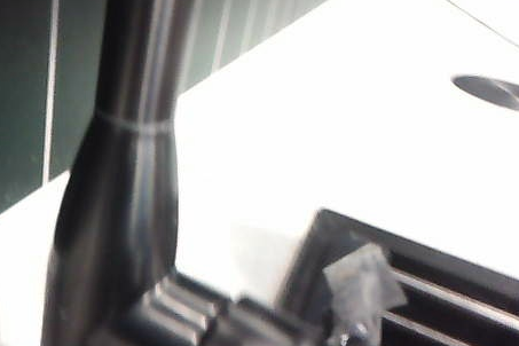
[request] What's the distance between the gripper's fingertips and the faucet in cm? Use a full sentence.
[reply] The distance separating the faucet from the fingertips is 6.1 cm.
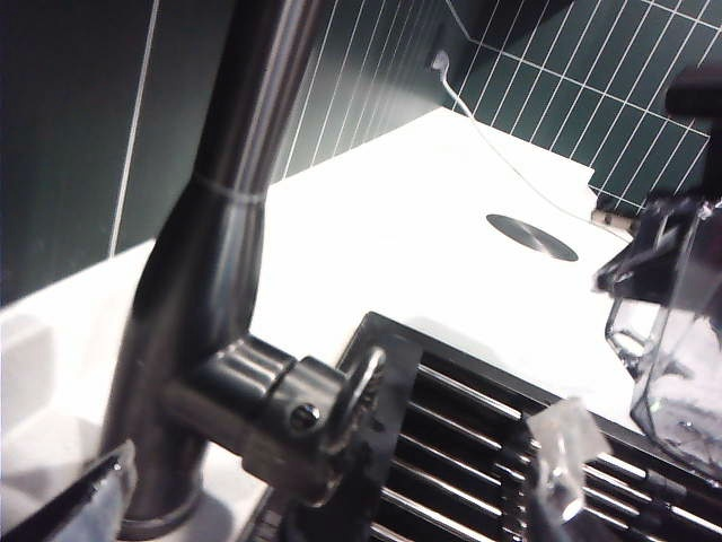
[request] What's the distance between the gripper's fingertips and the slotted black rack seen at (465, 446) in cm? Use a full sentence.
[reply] The distance separating the slotted black rack from the fingertips is 33.3 cm.
